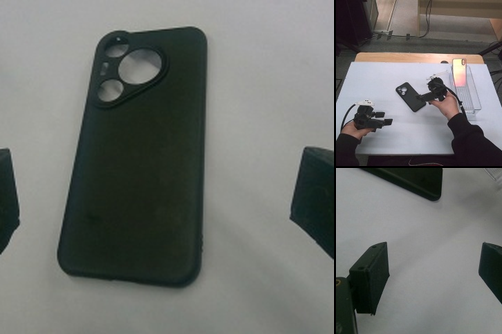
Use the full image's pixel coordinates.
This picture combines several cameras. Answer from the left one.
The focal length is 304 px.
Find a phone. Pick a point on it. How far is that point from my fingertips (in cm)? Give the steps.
Where the fingertips would meet: at (156, 184), depth ≈ 11.2 cm
Phone: at (134, 158), depth ≈ 17.6 cm
Forward = object depth - fingertip depth = 17.6 - 11.2 = 6.4 cm
Right of the fingertips ≈ -0.8 cm
Down from the fingertips ≈ -1.2 cm
Straight-line distance = √(forward² + right² + down²) = √(6.4² + (-0.8)² + (-1.2)²) = 6.6 cm
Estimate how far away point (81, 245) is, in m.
0.164
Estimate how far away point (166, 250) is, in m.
0.152
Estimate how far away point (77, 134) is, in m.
0.204
